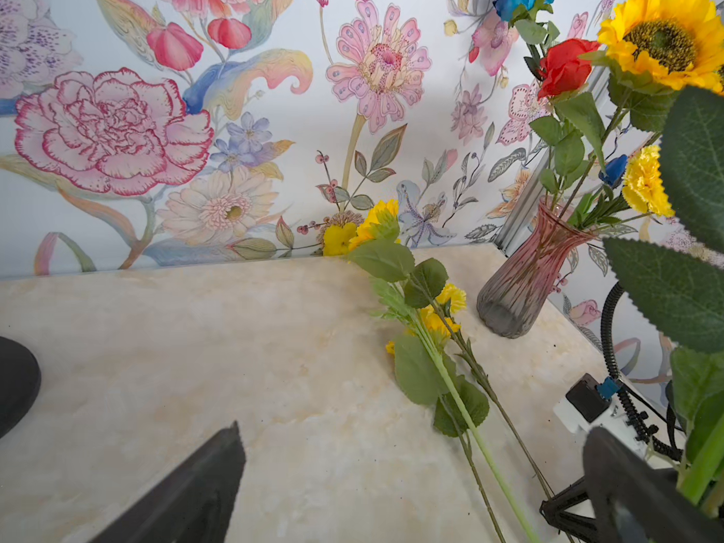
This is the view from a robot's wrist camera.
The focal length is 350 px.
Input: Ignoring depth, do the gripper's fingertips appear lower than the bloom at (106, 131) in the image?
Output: yes
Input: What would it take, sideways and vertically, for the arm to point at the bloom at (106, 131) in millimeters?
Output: left by 309, up by 31
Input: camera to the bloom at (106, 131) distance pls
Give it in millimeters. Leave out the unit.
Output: 349
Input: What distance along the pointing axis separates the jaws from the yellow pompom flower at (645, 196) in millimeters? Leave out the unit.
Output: 275
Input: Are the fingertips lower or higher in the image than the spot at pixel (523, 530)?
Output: higher
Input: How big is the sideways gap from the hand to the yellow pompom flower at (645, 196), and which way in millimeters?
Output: right by 233
